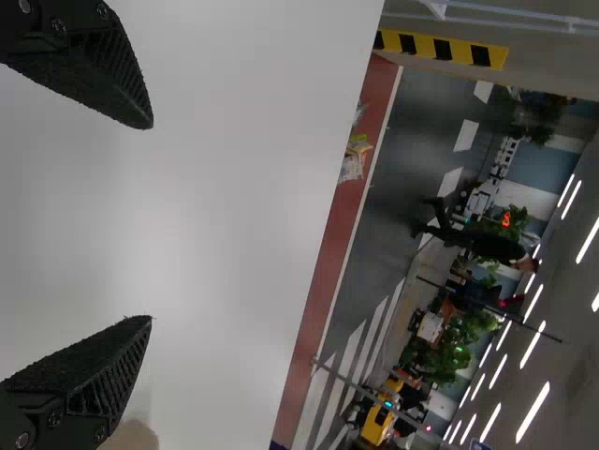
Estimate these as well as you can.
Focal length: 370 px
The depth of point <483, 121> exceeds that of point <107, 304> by 7.44 metres.
